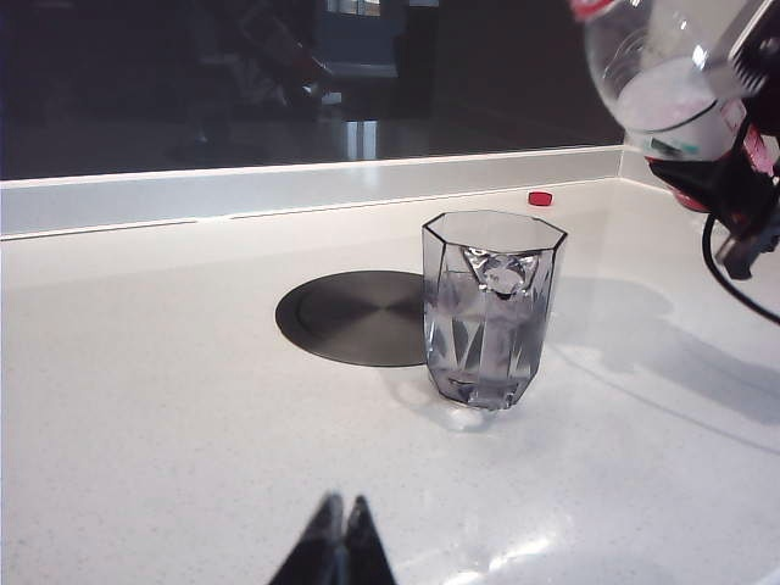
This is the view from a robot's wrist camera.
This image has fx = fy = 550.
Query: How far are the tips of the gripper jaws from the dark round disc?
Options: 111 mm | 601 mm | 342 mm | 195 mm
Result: 342 mm
